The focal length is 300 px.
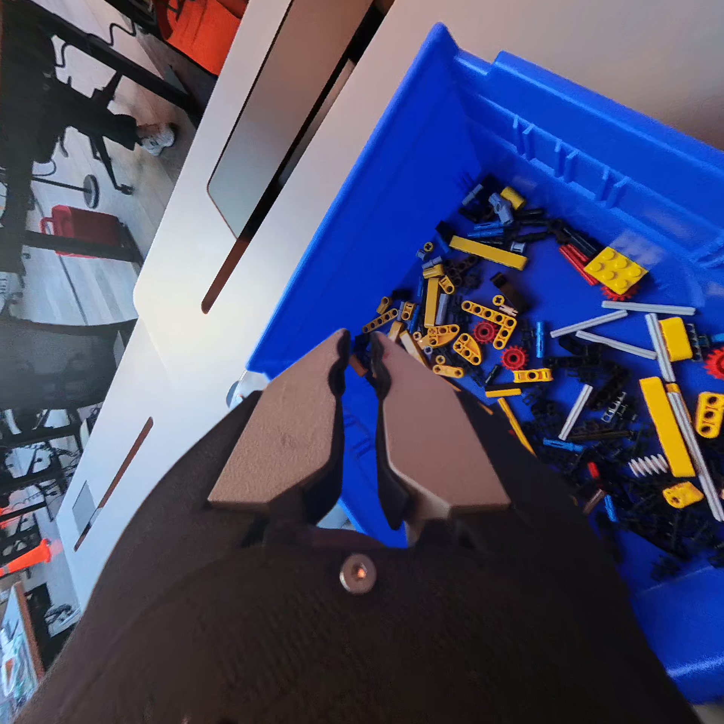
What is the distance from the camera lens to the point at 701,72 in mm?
158

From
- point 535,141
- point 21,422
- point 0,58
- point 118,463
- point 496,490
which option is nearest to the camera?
point 496,490

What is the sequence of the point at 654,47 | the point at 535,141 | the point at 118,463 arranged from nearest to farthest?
the point at 535,141 → the point at 654,47 → the point at 118,463

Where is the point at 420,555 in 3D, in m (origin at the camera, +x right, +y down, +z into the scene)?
(0.010, 0.033, 0.052)

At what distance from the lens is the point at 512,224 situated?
20.7cm

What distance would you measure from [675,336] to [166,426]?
0.678 meters

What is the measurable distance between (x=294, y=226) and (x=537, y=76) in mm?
252

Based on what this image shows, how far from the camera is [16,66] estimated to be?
3.375 ft

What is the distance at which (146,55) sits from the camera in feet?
5.795

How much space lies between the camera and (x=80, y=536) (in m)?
0.987

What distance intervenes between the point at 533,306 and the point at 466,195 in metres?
0.094

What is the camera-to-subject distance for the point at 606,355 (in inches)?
7.44

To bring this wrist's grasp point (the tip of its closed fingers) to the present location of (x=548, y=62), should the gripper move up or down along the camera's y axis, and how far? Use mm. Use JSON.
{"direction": "up", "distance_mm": 175}

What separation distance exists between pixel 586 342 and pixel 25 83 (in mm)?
1874

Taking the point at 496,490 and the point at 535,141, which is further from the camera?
the point at 535,141

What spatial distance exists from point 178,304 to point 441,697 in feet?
1.708

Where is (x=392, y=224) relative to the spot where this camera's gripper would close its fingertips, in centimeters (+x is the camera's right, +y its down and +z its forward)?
(2.1, -7.8, 5.3)

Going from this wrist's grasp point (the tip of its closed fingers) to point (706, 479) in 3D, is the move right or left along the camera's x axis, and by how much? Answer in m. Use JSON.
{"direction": "right", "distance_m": 0.189}

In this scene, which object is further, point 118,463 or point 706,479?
point 118,463

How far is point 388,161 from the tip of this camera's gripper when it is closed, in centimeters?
9.7

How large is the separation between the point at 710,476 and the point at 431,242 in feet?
0.729

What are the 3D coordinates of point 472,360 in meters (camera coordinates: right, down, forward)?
(0.083, -0.001, 0.229)

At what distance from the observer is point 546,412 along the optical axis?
209 mm

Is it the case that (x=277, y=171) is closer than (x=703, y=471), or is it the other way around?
(x=703, y=471)

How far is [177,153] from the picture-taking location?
1.695m

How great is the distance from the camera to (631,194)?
0.415 feet

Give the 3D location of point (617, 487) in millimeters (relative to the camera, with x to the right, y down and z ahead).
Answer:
(161, 79, 192)
